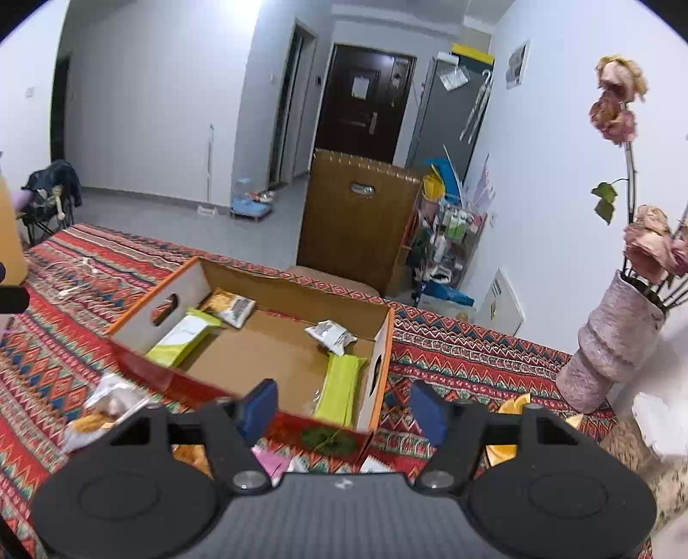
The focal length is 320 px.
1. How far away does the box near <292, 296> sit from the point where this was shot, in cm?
47.2 cm
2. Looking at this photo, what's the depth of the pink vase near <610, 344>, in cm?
35.7 cm
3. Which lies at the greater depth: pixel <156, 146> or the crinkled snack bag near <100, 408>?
pixel <156, 146>
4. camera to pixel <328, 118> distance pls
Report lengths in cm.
387.4 cm
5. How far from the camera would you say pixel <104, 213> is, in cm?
231.8 cm
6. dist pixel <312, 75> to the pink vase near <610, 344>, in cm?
422.6 cm
